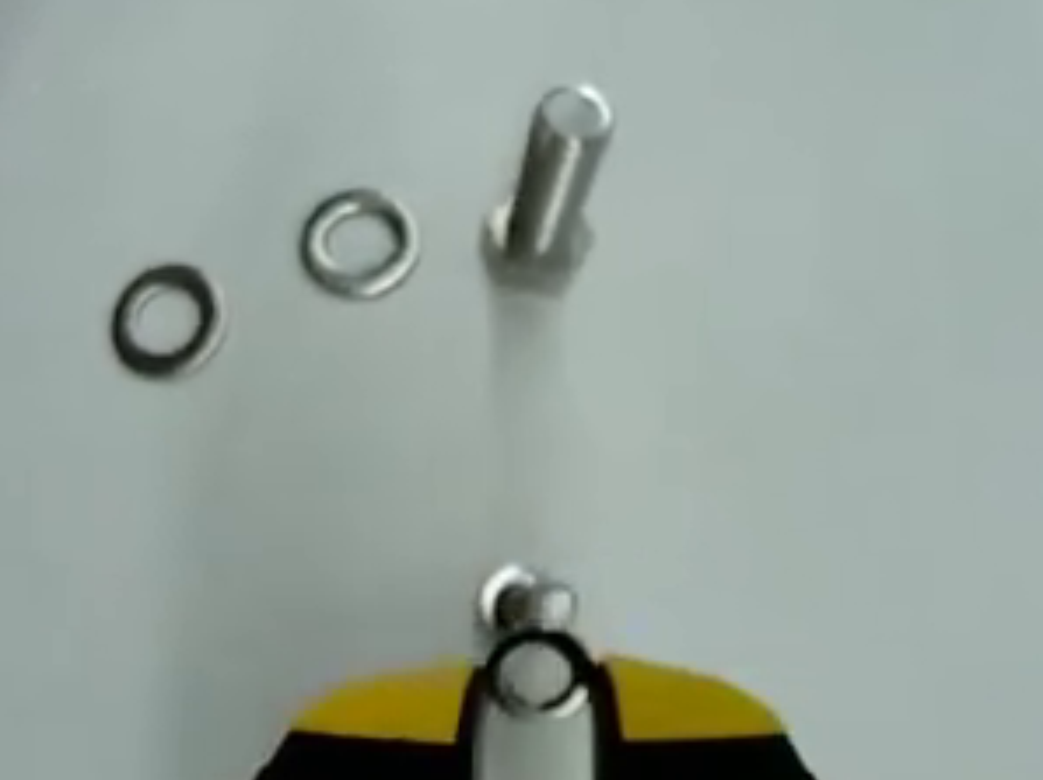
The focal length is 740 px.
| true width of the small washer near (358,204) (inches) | 1.4 |
